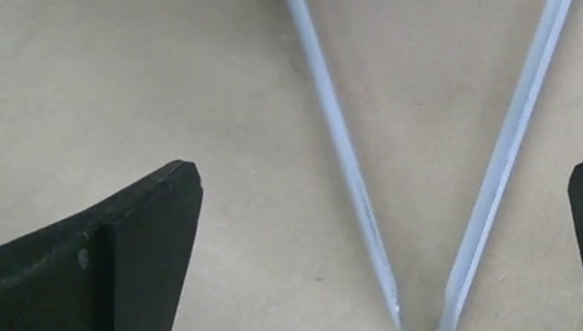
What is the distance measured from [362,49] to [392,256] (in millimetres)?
81

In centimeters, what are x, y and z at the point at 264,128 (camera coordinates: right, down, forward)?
(-1.0, -1.5, 25.5)

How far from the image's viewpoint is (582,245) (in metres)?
0.14

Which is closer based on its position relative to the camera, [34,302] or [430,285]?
[34,302]

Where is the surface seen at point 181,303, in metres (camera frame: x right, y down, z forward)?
(-0.041, 0.053, 0.266)

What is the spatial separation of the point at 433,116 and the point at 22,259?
176 mm

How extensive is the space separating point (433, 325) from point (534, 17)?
127 mm

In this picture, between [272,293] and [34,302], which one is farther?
[272,293]

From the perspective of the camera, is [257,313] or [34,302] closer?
[34,302]

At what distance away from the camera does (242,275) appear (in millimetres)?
261

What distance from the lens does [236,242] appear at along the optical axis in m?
0.26

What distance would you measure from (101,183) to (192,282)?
53mm

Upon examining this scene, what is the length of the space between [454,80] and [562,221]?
69 mm

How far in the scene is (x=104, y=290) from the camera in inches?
4.29

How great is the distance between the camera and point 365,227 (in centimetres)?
25.2

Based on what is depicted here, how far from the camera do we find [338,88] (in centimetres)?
25.0

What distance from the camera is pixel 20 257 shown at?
9.9cm

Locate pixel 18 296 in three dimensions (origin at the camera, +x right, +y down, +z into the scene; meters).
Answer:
(-0.033, 0.016, 0.086)

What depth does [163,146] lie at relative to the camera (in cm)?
26.2

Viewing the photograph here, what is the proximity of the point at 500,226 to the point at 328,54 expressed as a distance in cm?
9.5

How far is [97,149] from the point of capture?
26.7cm
